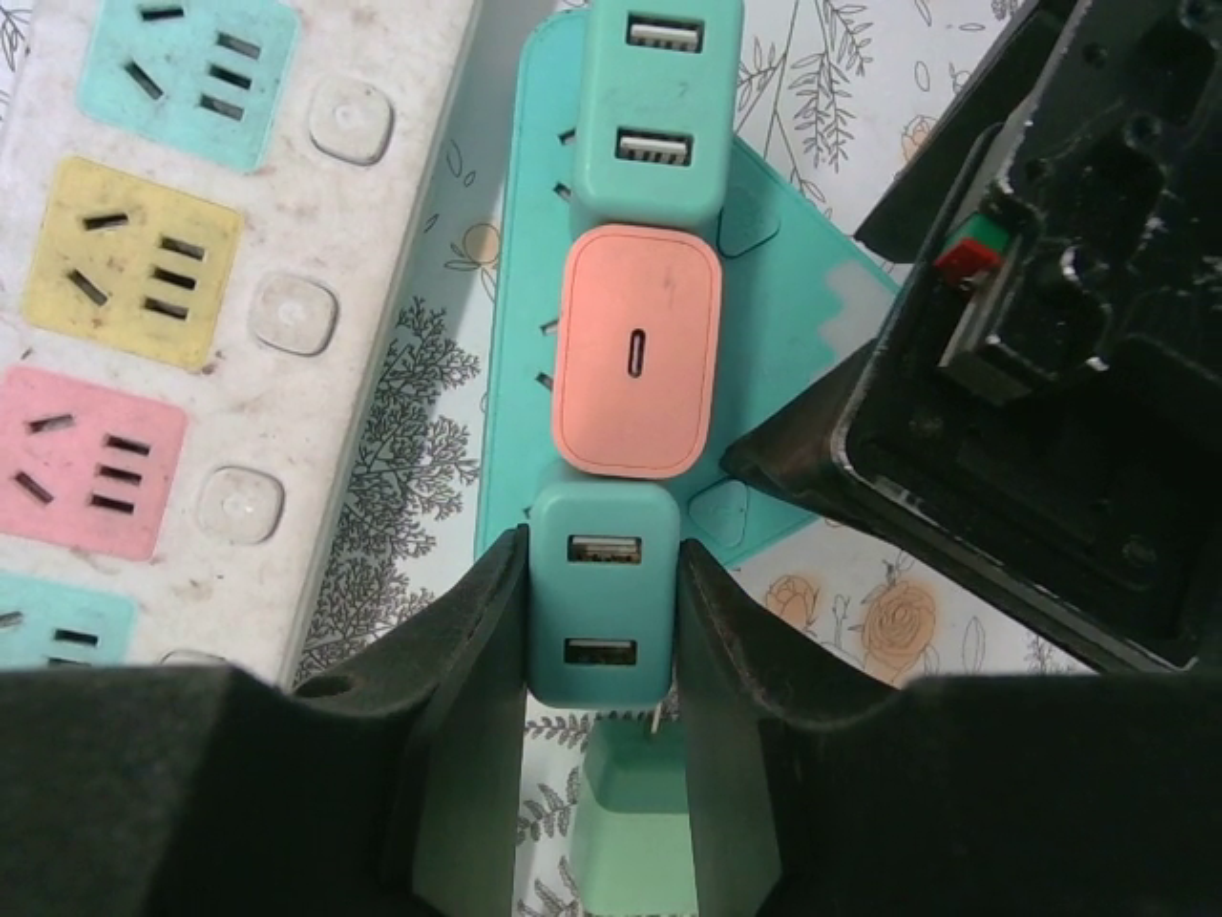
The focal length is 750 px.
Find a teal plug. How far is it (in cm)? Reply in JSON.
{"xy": [659, 71], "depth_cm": 12.0}
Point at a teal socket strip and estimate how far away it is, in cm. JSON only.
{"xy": [795, 272], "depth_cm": 17.0}
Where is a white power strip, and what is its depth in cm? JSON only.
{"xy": [270, 390], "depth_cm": 15.8}
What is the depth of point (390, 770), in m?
0.05
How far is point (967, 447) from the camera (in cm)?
9.1
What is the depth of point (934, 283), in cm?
9.7
